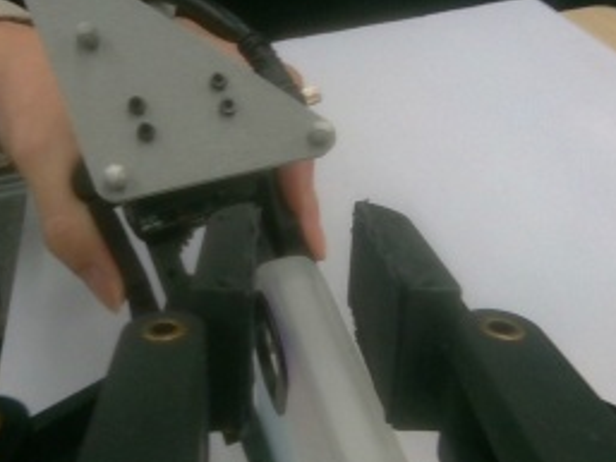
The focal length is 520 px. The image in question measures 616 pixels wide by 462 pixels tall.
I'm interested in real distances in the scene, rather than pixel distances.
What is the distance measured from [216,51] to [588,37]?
0.470 metres

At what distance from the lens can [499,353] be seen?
0.068 meters

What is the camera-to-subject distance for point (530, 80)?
441 mm

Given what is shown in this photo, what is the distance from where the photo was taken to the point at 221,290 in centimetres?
7.5

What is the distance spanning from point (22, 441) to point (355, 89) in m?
0.411

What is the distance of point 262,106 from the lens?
0.138 m

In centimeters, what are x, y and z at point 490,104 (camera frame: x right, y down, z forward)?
(14.2, -10.0, 42.0)

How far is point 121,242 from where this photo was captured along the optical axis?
17.2 cm

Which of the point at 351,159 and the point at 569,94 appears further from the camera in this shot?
the point at 569,94

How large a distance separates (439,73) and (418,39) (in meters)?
0.060

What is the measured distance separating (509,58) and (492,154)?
0.137 m

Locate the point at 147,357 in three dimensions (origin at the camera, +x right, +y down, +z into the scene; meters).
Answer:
(-0.020, 0.016, 0.064)

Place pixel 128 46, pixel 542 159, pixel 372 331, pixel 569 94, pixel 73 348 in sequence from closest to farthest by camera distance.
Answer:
pixel 372 331
pixel 128 46
pixel 73 348
pixel 542 159
pixel 569 94

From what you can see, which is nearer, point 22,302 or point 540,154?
point 22,302

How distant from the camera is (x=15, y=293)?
0.295 meters

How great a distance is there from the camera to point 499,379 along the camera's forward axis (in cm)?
6.4

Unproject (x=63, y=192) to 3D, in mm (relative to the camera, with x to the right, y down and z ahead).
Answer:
(-82, -13, 168)

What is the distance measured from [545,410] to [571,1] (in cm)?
162.8

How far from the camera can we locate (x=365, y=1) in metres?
1.110

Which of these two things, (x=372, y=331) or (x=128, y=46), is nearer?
(x=372, y=331)

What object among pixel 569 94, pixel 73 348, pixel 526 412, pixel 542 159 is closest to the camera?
pixel 526 412

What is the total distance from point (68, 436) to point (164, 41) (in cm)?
9.8

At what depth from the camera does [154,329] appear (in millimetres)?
70
